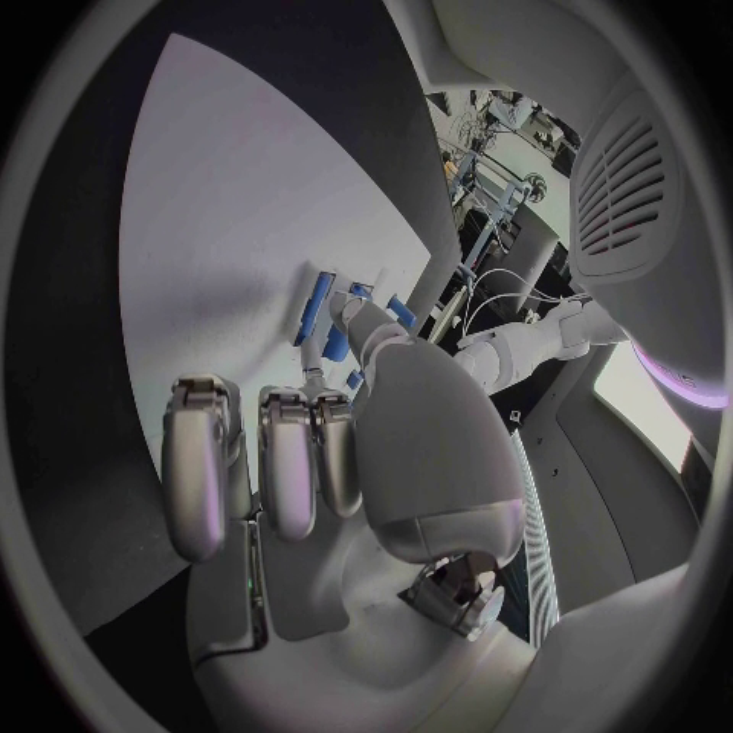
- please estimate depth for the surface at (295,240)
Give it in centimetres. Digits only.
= 11.8
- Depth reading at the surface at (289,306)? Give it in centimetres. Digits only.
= 14.8
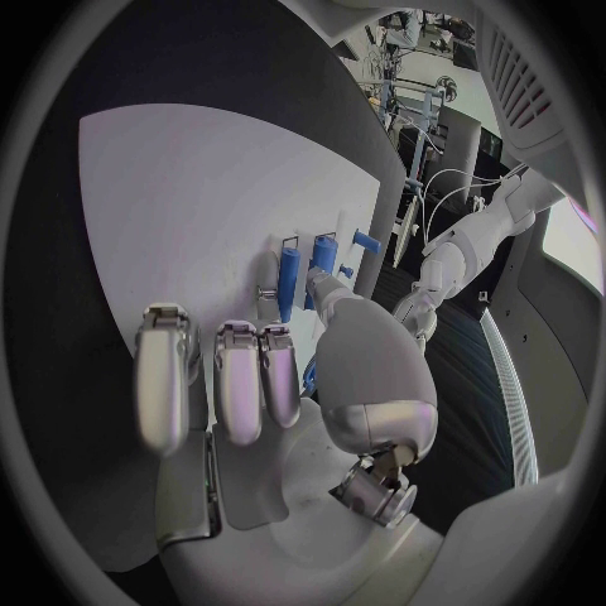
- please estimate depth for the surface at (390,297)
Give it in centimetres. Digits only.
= 181.8
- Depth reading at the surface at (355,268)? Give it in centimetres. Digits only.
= 33.9
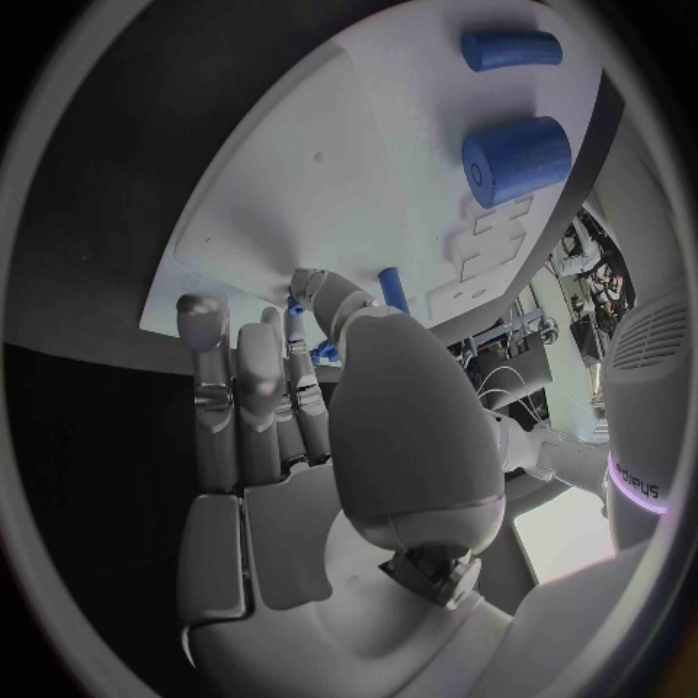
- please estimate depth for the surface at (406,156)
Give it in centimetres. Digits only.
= 7.6
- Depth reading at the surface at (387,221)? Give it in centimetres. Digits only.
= 10.5
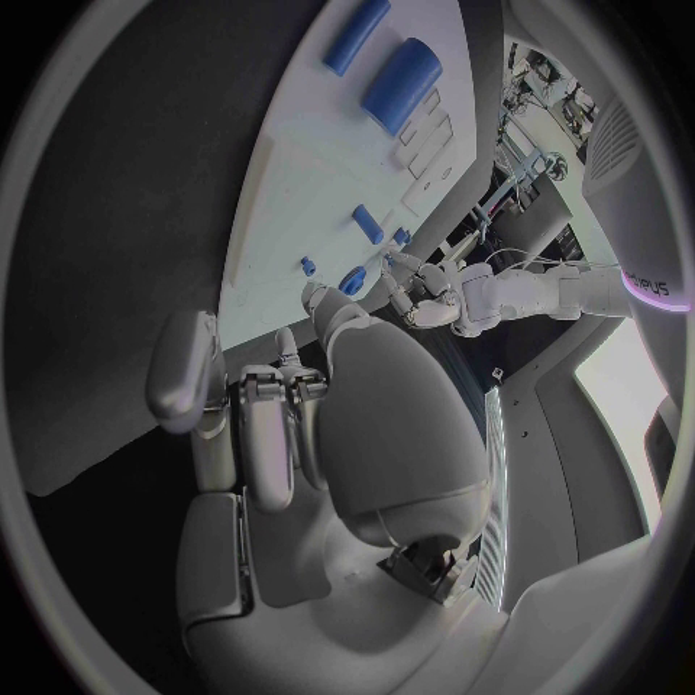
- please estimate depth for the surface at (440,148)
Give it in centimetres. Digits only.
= 19.2
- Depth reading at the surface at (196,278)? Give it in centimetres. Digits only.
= 13.5
